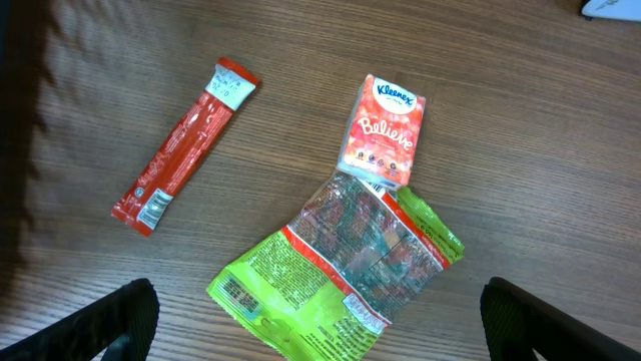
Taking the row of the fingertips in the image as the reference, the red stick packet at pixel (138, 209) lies above it.
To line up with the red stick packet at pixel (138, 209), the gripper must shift left.
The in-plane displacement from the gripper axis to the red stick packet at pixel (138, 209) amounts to 142 mm left and 58 mm down.
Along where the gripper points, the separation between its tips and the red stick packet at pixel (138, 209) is 145 mm.
